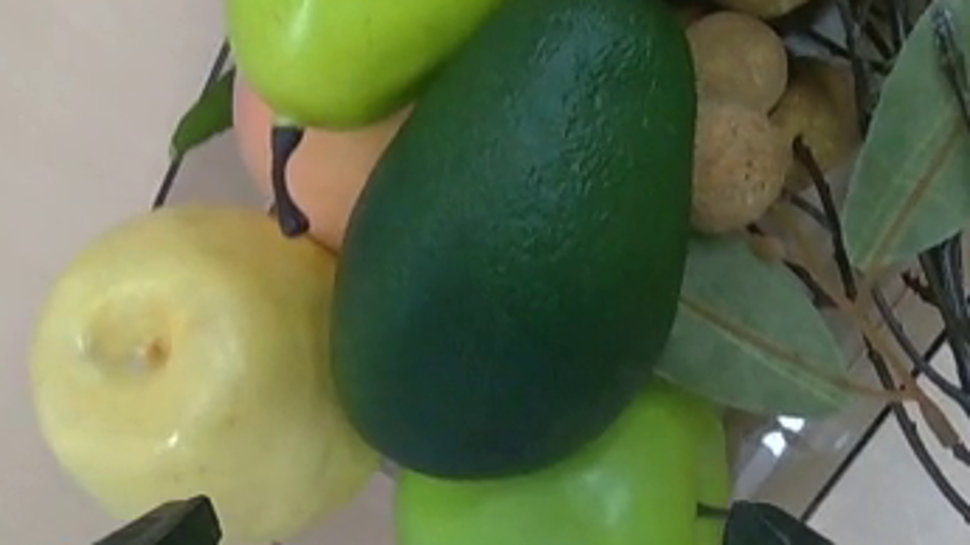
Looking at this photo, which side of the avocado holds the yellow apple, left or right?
Left.
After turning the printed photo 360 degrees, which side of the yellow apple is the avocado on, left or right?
Right.
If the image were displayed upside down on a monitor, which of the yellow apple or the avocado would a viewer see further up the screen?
The yellow apple.
